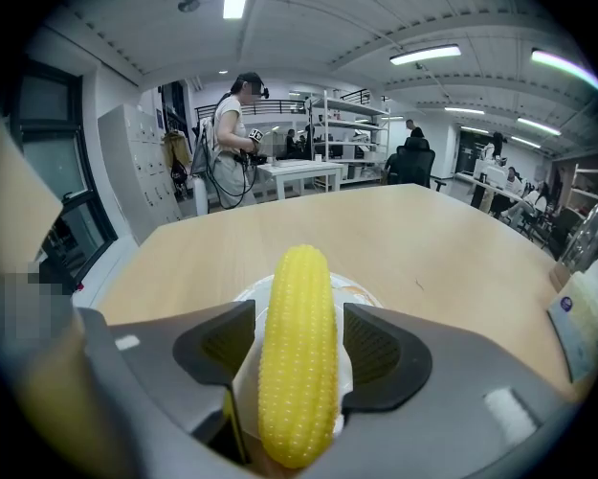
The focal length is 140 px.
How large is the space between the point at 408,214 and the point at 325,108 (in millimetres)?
2753

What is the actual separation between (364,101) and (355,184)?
423.2 cm

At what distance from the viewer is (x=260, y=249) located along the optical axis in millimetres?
234

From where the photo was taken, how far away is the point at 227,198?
1004 millimetres

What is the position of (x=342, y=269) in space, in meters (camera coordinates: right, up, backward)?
(0.057, -0.041, -0.187)

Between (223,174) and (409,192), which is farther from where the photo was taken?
(223,174)

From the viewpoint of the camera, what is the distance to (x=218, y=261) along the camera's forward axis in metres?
0.215

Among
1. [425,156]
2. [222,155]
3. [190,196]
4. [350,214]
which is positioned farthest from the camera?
[190,196]

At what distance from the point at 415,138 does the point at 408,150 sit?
7.85 inches

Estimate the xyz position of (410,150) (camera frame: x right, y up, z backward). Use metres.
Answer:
(1.411, 1.092, -1.337)

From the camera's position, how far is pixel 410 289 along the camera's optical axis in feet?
0.476

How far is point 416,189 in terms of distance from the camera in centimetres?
45.5

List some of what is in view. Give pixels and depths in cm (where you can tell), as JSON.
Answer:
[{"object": "small white plate", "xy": [362, 295], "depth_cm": 13.8}, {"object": "yellow corn cob", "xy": [298, 376]}]

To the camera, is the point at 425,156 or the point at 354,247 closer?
the point at 354,247

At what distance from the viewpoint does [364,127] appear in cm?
251.2

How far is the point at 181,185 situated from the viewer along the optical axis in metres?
2.241

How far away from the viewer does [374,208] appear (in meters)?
0.330

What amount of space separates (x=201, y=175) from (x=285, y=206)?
2.987ft
